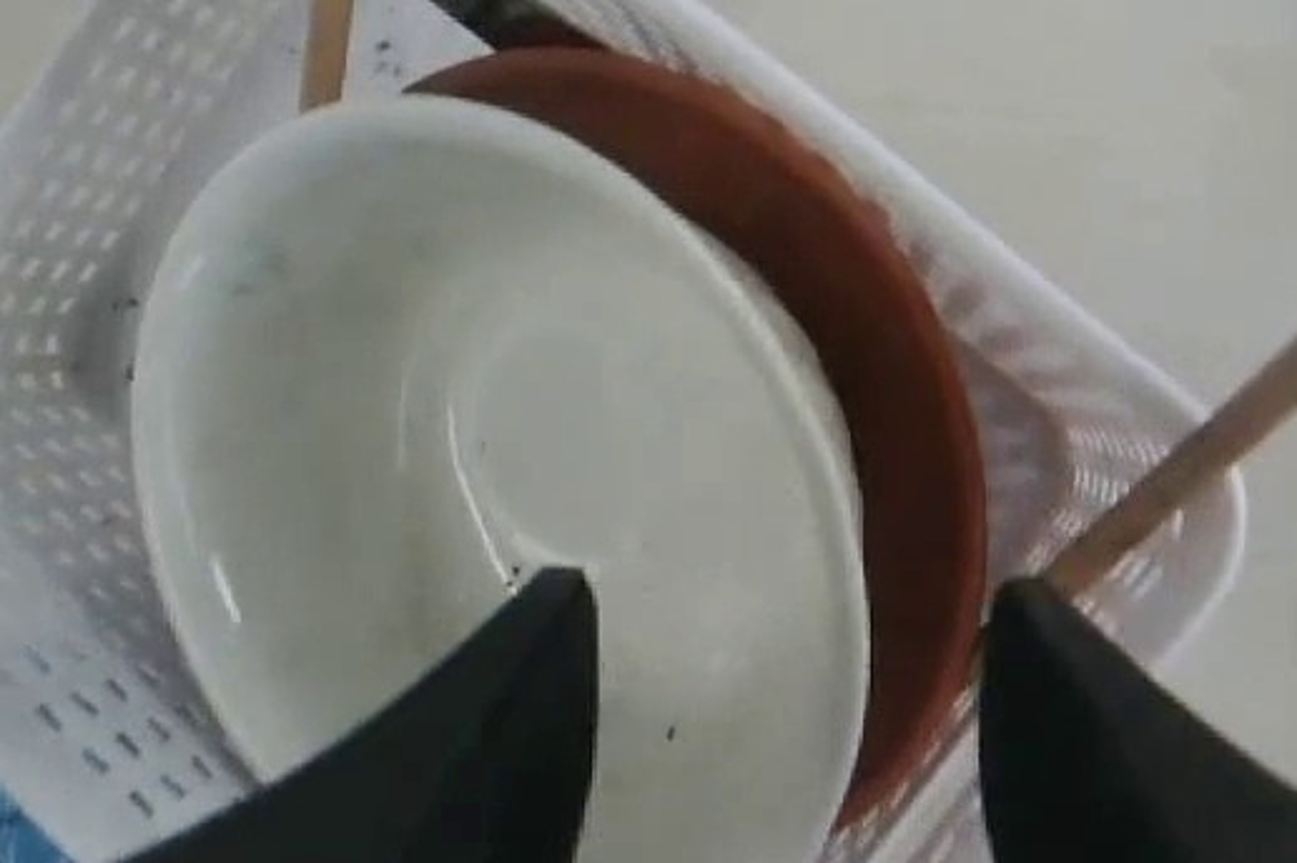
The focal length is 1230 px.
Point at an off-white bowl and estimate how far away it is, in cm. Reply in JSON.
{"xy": [465, 452], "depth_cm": 22.6}
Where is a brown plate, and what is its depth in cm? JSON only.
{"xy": [839, 279], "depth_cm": 19.0}
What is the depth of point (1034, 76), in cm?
25.0
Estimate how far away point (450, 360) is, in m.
0.220
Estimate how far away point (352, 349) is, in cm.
21.0
